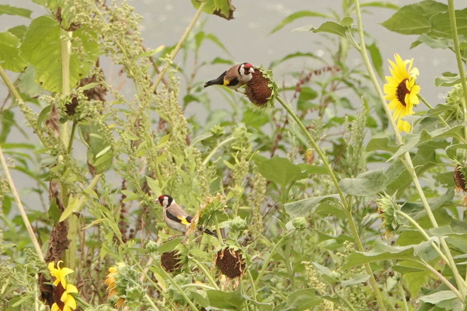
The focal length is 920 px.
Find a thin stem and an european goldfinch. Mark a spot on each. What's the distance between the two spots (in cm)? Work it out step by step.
Thin stem: at (269, 259), depth ≈ 134.9 cm
European goldfinch: at (177, 215), depth ≈ 164.6 cm
Difference in the image plane ≈ 15.9 cm
Depth difference = 164.6 − 134.9 = 29.7 cm
Distance = √(difference in the image plane² + depth difference²) = √(15.9² + 29.7²) = 33.7 cm
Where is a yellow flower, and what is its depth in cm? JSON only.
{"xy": [402, 91], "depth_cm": 162.9}
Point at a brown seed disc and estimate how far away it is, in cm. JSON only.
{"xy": [258, 89], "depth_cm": 140.7}
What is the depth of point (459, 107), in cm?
153.4
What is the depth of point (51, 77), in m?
2.15
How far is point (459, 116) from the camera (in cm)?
155.8
